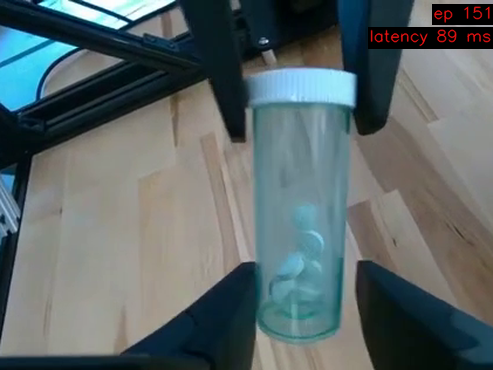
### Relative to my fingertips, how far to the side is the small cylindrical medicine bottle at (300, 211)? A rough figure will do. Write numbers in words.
Five millimetres left

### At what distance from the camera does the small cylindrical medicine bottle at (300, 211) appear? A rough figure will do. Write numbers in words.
Ninety-two millimetres

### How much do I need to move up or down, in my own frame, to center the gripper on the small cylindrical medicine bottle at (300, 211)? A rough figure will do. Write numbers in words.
Twenty-four millimetres up

